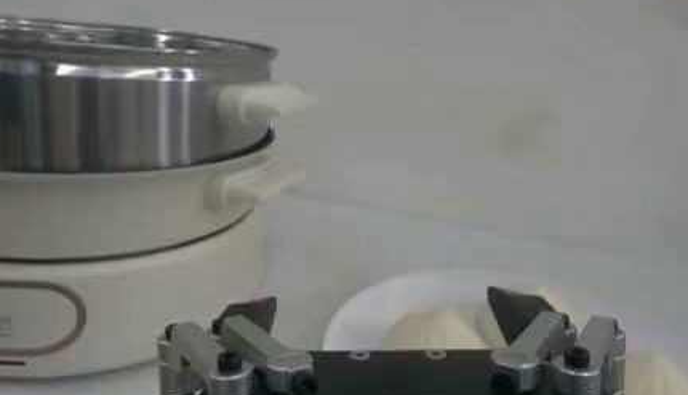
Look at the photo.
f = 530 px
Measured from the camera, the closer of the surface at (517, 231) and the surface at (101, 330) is the surface at (101, 330).
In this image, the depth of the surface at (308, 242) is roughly 64.1 centimeters.
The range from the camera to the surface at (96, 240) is 33.6 centimeters.
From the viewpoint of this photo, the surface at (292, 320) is 47.3 centimeters away.
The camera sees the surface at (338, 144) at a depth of 73.9 centimeters.
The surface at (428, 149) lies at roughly 71.5 centimeters from the camera.
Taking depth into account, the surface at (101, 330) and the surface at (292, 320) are 16.7 centimeters apart.
